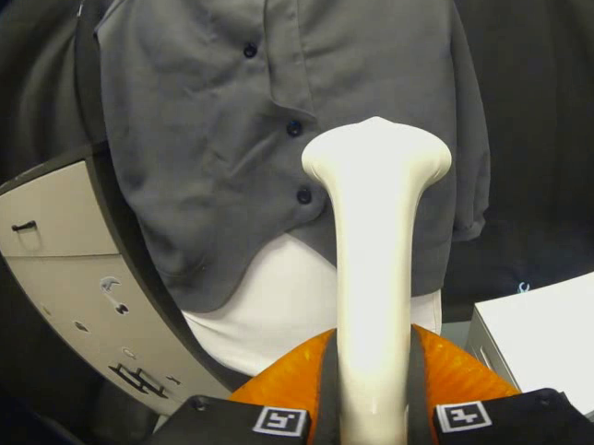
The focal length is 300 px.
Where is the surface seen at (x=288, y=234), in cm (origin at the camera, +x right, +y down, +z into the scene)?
(-1.0, 1.5, 32.9)

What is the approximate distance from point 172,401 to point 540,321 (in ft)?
3.39

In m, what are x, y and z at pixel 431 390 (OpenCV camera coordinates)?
(0.042, 0.068, 0.082)

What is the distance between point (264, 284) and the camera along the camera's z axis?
353 mm

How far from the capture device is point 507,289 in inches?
41.11

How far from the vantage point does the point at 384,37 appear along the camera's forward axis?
0.763 ft

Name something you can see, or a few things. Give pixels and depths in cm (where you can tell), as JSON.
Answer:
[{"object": "white box-like table", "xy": [586, 322], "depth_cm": 39.1}, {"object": "grey button-up shirt", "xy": [255, 96], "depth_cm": 27.1}, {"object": "white mannequin torso", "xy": [279, 309], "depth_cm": 36.0}, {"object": "grey cabinet", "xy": [61, 263]}, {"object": "white garment steamer", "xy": [374, 235]}]

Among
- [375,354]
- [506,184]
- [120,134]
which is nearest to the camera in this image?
[375,354]

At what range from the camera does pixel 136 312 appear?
0.46m

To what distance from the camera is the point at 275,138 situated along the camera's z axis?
0.29 meters

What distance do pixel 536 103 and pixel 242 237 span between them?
3.354 ft

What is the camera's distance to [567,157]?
70.5 centimetres

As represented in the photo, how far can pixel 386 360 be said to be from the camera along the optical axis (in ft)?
0.35

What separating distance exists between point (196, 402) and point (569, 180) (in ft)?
3.90

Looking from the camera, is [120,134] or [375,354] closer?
[375,354]

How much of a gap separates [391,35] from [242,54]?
15.1cm

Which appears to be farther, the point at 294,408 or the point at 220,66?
the point at 220,66

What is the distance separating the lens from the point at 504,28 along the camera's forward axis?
0.60 meters
